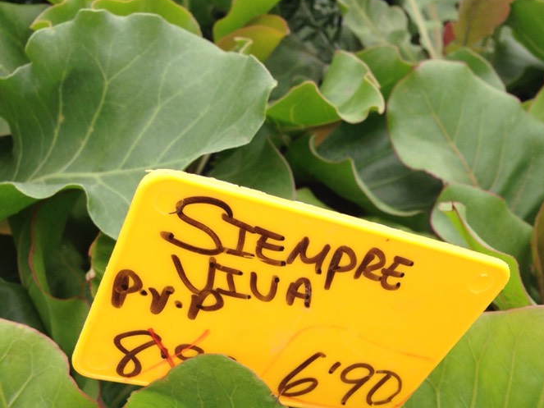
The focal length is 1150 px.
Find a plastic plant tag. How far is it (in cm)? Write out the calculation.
Location: (280, 295)
Endpoints: (102, 278), (477, 314)
Size in the image = √((477 - 102)² + (314 - 278)²) = 377 px
Real size ≈ 8.7 cm
Depth = focal length · real size / size in the image = 1150 · 8.7 / 377 = 26.5 cm
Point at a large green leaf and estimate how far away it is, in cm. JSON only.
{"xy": [473, 136], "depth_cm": 36.8}
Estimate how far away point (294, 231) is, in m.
0.254
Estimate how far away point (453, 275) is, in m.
0.266
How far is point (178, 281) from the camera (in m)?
0.260
